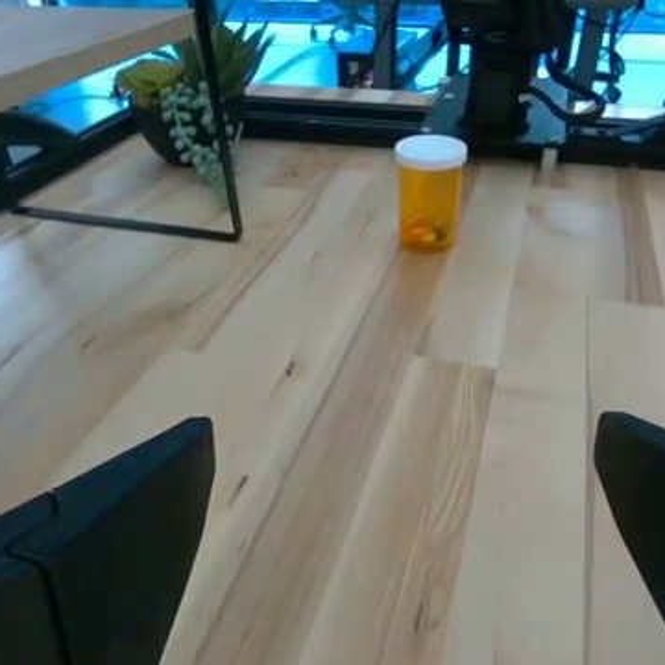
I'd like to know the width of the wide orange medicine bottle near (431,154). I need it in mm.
39 millimeters

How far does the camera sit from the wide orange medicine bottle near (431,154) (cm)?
37.2 centimeters

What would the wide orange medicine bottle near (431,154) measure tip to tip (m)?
0.073 meters

